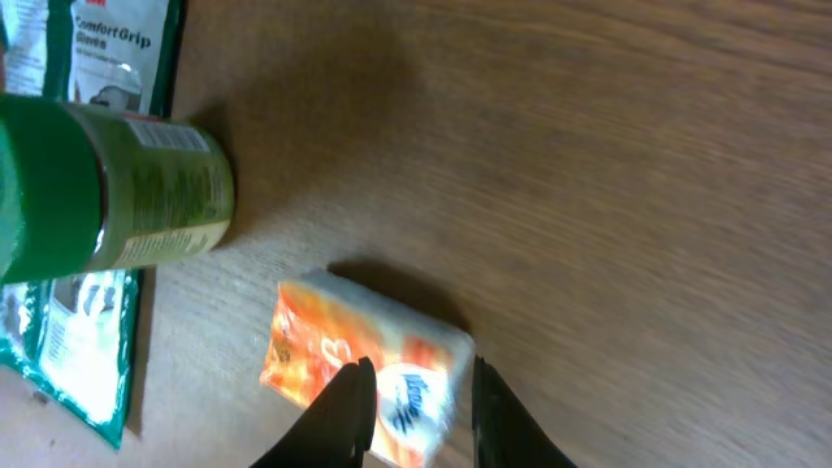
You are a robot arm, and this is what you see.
In a mirror-image copy of this photo, is the packet at <91, 47> to the left or right of the package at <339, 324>? Return JSON.
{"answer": "right"}
A curtain drawn sideways across the camera's view hides the green-lidded jar sooner than the package. Was it drawn from the right or left? Return JSON.
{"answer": "left"}
Is the pixel column number of the green-lidded jar lower than that of the image's centre column? Return JSON.
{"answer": "yes"}
